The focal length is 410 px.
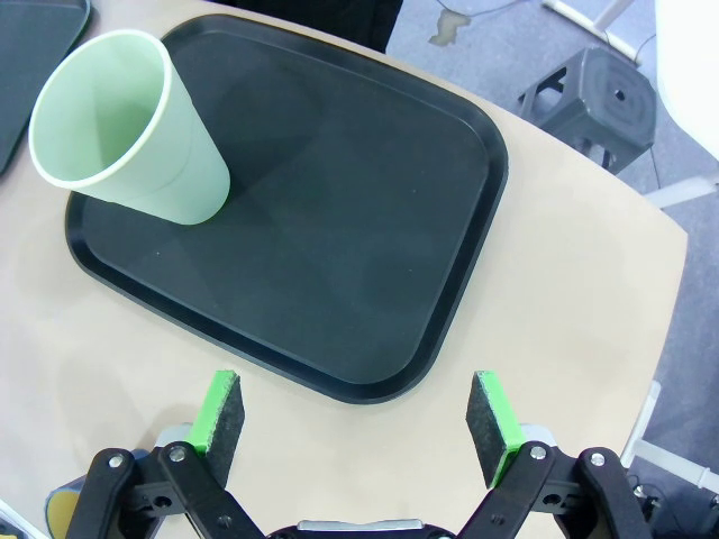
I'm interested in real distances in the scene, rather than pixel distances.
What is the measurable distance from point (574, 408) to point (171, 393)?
35.5 cm

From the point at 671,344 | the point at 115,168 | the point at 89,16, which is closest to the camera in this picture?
the point at 115,168

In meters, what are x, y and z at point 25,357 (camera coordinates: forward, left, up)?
(0.298, 0.333, -0.077)

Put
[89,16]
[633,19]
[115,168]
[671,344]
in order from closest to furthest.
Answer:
[115,168]
[89,16]
[671,344]
[633,19]

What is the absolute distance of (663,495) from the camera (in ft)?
3.934

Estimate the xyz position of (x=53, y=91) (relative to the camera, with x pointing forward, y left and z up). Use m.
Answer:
(0.157, 0.167, 0.103)

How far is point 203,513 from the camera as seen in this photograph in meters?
0.071

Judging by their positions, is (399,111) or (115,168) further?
(399,111)

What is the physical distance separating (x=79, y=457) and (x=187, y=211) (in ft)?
0.874

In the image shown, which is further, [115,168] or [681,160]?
[681,160]

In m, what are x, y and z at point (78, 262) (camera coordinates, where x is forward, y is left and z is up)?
(0.291, 0.244, 0.016)

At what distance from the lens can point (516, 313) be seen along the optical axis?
325 millimetres

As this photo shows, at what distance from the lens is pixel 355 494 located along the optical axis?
1.016 feet

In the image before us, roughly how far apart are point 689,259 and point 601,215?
1.479 meters

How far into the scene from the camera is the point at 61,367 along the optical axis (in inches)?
11.84

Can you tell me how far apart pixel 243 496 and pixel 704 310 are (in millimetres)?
1847

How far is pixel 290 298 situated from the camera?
1.024ft

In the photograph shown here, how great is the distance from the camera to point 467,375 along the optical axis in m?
0.320

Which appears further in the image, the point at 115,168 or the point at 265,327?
the point at 265,327

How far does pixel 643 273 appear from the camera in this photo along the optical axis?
13.19 inches

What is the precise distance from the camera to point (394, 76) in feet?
1.052

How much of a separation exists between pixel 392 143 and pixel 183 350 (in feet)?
0.798

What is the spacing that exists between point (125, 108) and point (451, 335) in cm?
29.4
